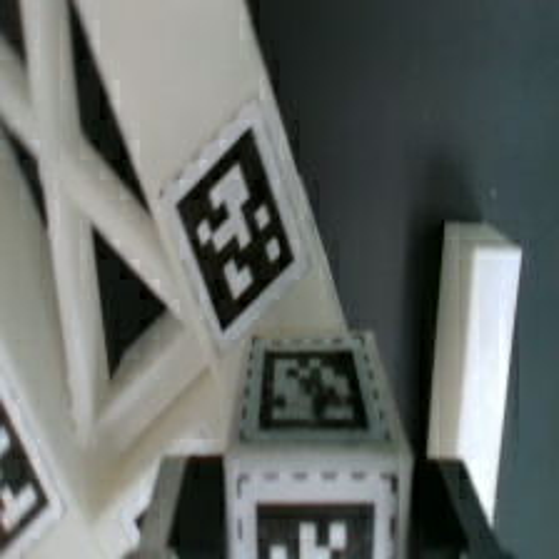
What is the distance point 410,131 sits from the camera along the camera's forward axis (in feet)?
0.609

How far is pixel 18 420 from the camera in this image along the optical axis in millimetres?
94

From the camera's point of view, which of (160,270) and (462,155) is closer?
(160,270)

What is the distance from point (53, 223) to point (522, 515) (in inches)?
9.52

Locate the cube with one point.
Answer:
[313,430]

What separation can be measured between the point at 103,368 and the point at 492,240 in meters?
0.157

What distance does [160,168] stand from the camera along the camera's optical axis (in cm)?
8.5

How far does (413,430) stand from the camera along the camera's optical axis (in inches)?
8.31

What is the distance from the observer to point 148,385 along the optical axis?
0.102 metres

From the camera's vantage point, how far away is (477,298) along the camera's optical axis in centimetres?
16.7

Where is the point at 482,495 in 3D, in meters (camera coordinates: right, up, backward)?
(0.092, -0.057, -0.182)

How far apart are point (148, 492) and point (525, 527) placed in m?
0.216

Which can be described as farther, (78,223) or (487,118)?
(487,118)

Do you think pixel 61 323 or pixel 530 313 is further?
pixel 530 313

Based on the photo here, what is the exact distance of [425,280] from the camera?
0.649 feet

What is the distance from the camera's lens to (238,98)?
0.083 metres

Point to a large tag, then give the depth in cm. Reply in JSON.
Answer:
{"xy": [238, 220], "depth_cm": 8.8}

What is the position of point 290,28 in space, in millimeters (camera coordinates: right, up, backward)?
(3, 62, -177)
